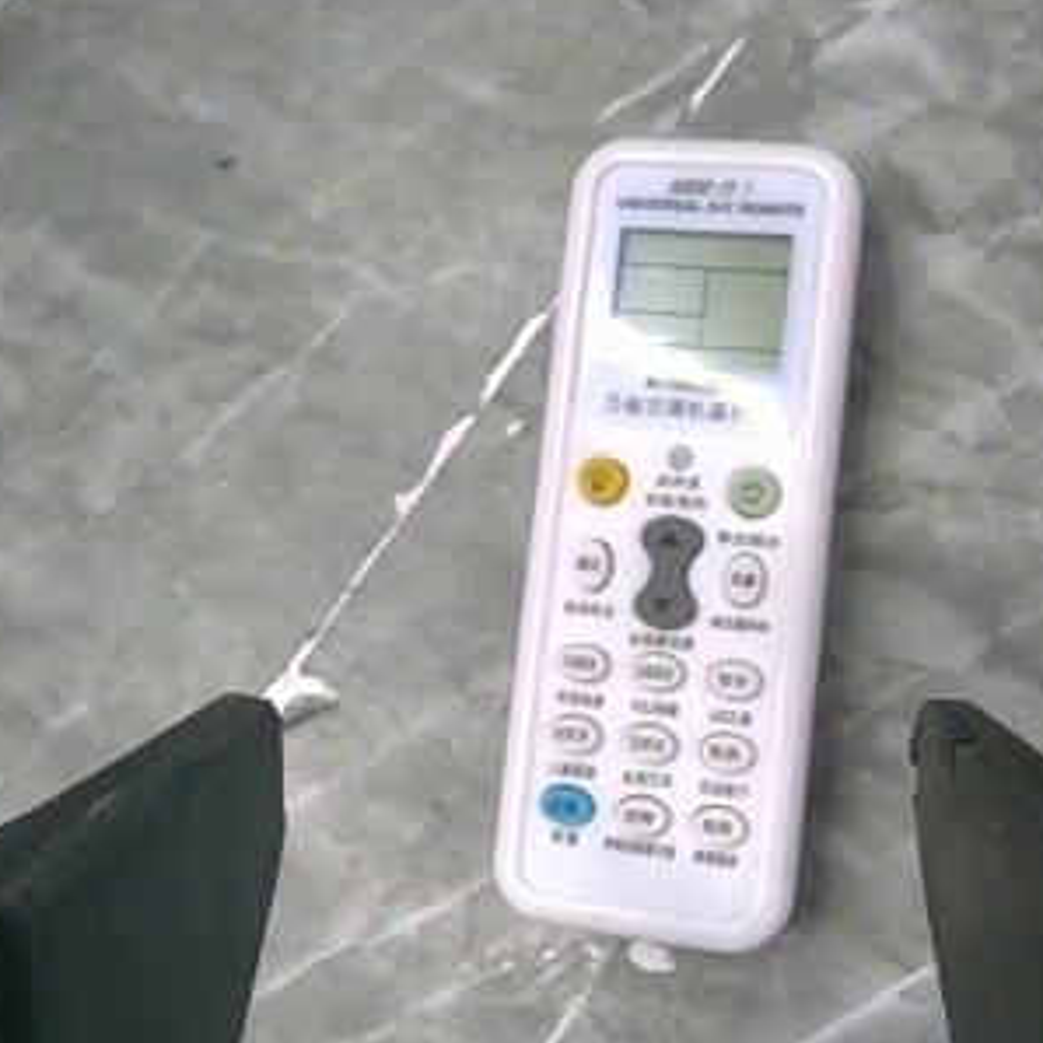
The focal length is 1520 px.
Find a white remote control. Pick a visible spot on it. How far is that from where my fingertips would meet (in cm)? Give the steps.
Where the fingertips would meet: pixel (588, 726), depth ~ 14.9 cm
White remote control: pixel (708, 288), depth ~ 25.0 cm
Ahead = object depth - fingertip depth = 25.0 - 14.9 = 10.1 cm
Right of the fingertips ~ 1.6 cm
Down from the fingertips ~ -5.9 cm
Total distance = sqrt(ahead**2 + right**2 + down**2) = sqrt(10.1**2 + 1.6**2 + (-5.9)**2) = 11.8 cm
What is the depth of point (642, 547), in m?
0.247
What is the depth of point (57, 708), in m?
0.294
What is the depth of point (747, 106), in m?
0.275
